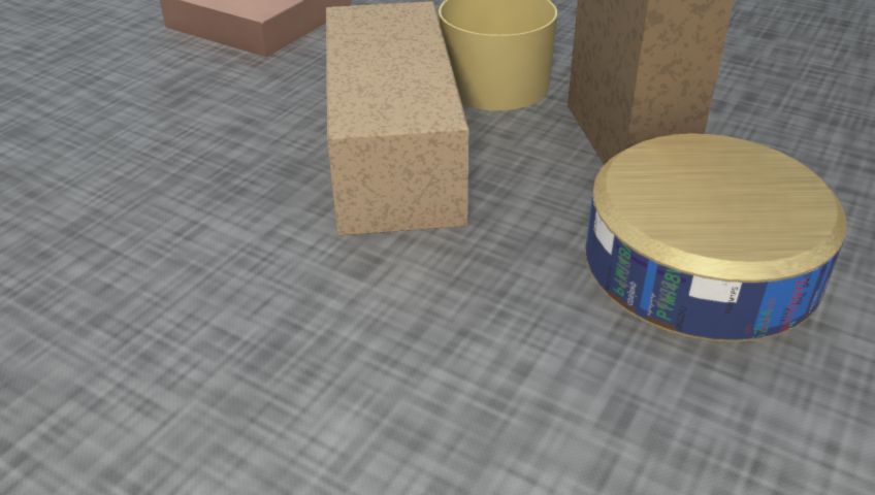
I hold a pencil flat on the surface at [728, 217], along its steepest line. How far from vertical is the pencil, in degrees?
approx. 90 degrees
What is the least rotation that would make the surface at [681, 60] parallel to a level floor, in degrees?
approx. 90 degrees
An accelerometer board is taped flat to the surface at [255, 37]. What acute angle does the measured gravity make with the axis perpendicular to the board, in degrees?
approx. 90 degrees
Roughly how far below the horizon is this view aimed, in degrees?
approx. 39 degrees
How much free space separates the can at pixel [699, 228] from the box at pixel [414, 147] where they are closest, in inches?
approx. 2 inches
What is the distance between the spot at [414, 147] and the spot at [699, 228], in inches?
approx. 4 inches
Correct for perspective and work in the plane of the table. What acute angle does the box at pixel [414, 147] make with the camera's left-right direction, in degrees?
approx. 84 degrees
